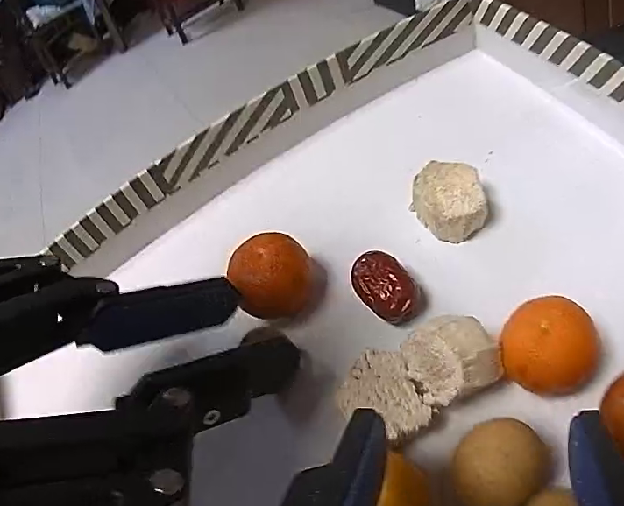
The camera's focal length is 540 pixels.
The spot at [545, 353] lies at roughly 0.140 meters from the camera.
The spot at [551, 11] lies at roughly 1.294 meters from the camera.
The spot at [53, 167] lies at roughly 2.430 meters from the camera.
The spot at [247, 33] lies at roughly 2.549 meters from the camera.
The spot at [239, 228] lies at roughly 0.247 meters from the camera.
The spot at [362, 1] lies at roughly 2.342 meters from the camera.
